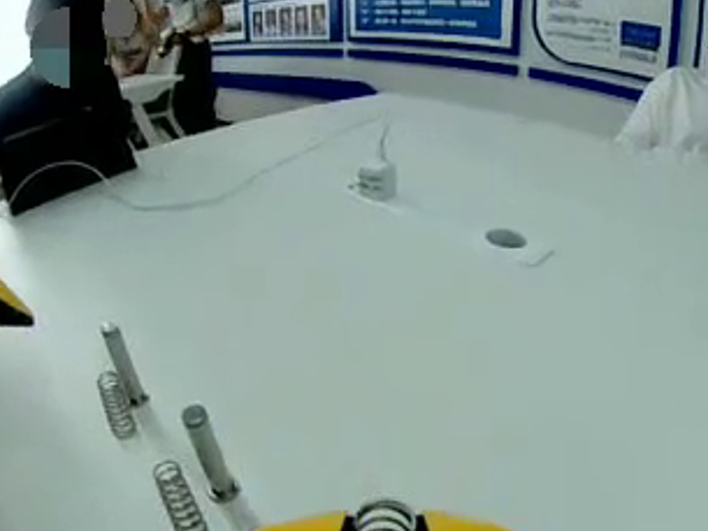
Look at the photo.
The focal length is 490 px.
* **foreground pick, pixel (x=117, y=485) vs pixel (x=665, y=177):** pixel (x=117, y=485)
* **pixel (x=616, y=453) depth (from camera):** 23 cm
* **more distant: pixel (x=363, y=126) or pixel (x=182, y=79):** pixel (x=182, y=79)
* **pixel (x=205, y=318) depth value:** 36 cm
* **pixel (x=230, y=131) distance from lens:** 92 cm
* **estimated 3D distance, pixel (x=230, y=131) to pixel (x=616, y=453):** 87 cm
